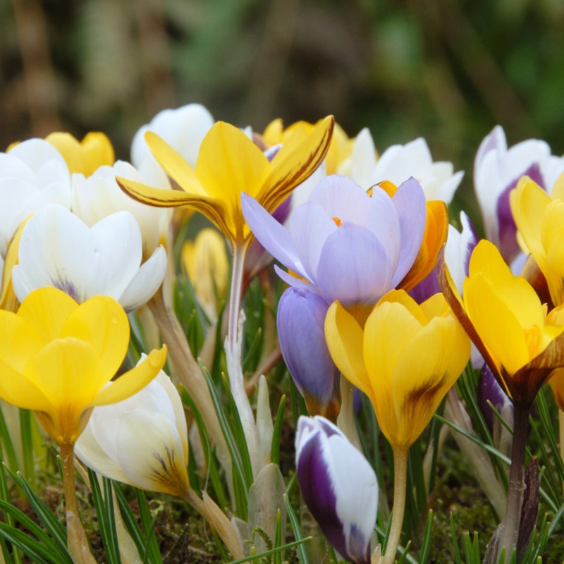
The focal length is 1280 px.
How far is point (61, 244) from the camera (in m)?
0.303
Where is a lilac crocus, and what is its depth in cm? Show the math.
Position in the image: (345, 238)
Edges: (261, 242), (423, 234)
Size in pixels = √((423 − 261)² + (242 − 234)²) = 162 px
True size ≈ 3.6 cm
Distance from the camera = focal length × true size / size in pixels = 1280 × 3.6 / 162 = 28.4 cm
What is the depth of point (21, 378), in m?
0.260
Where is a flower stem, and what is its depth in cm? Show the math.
Position in the image: (237, 353)
Edges: (233, 245), (254, 474)
Size in pixels = √((254 − 233)² + (474 − 245)²) = 230 px
True size ≈ 5.6 cm
Distance from the camera = focal length × true size / size in pixels = 1280 × 5.6 / 230 = 31.2 cm
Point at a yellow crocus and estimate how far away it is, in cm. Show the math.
Position in the image: (233, 175)
Edges: (129, 194), (323, 156)
Size in pixels = √((323 − 129)² + (194 − 156)²) = 198 px
True size ≈ 4.9 cm
Distance from the camera = focal length × true size / size in pixels = 1280 × 4.9 / 198 = 31.7 cm
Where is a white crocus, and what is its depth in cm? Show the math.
Position in the image: (87, 258)
Edges: (19, 247), (166, 269)
Size in pixels = √((166 − 19)² + (269 − 247)²) = 149 px
True size ≈ 3.5 cm
Distance from the camera = focal length × true size / size in pixels = 1280 × 3.5 / 149 = 30.1 cm
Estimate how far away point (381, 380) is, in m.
0.271
